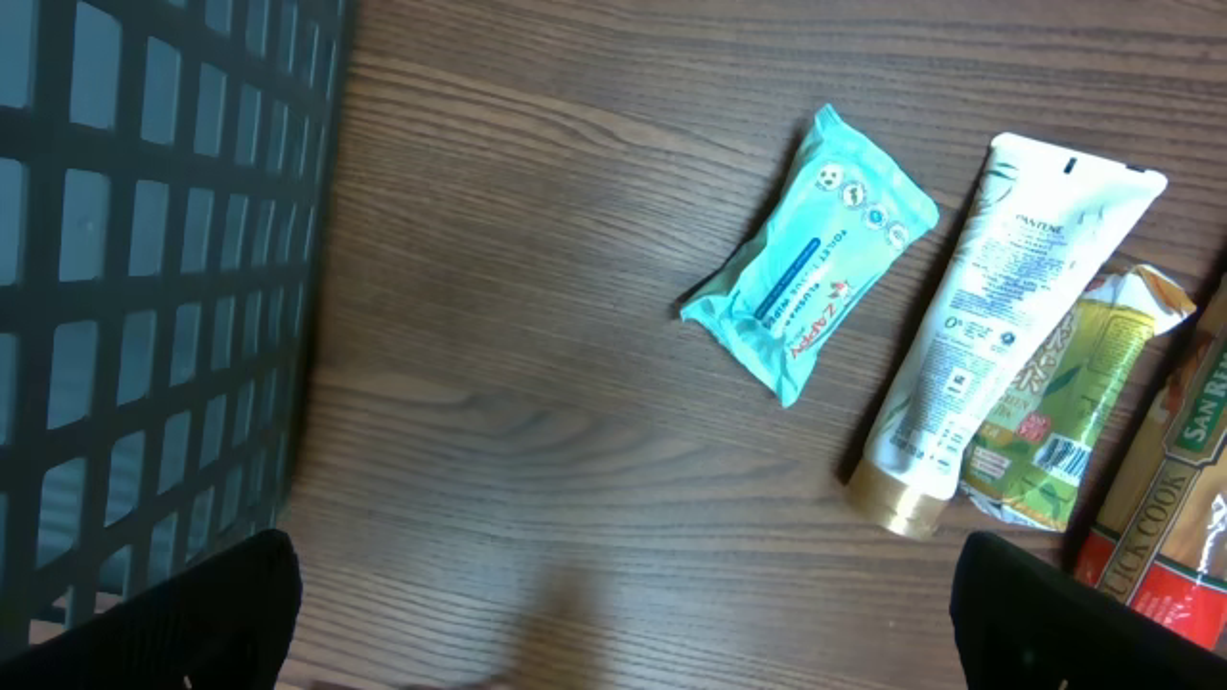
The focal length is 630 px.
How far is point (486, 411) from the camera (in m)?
0.351
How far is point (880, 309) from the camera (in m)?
0.343
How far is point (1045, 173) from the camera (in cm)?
31.4
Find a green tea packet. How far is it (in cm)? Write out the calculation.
Position in the image: (1032, 441)
Edge pixels: (998, 517), (1148, 267)
Span in pixels = √((1148 − 998)² + (517 − 267)²) = 292 px
Physical span ≈ 13.9 cm
Distance from the camera = focal length × physical span / span in pixels = 630 × 13.9 / 292 = 30.0 cm
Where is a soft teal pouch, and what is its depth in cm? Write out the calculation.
Position in the image: (854, 211)
Edge pixels: (730, 352), (887, 155)
Span in pixels = √((887 − 730)² + (352 − 155)²) = 252 px
Physical span ≈ 12.4 cm
Distance from the camera = focal length × physical span / span in pixels = 630 × 12.4 / 252 = 31.0 cm
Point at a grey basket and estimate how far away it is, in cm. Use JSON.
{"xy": [167, 94], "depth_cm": 17.1}
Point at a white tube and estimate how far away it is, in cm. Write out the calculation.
Position in the image: (1063, 200)
Edge pixels: (851, 501), (1085, 154)
Span in pixels = √((1085 − 851)² + (501 − 154)²) = 419 px
Physical span ≈ 21.1 cm
Distance from the camera = focal length × physical span / span in pixels = 630 × 21.1 / 419 = 31.7 cm
